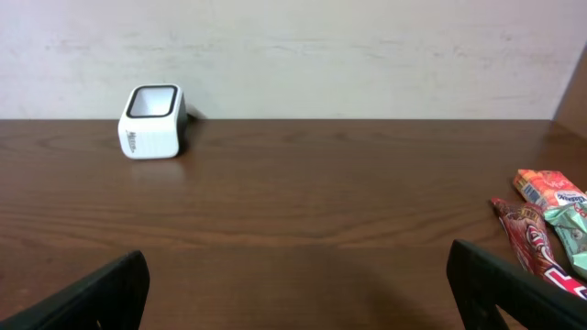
which way to nudge the arm for the white barcode scanner, left or right -> left
which way to nudge the arm for the mint-green plastic wipes packet, left or right -> right
What is the forward (approach-axis) distance from the jaw tips to the white barcode scanner? -> 0.37 m
Along the gripper's axis, how far is the mint-green plastic wipes packet ahead of the jaws? -> 0.21 m
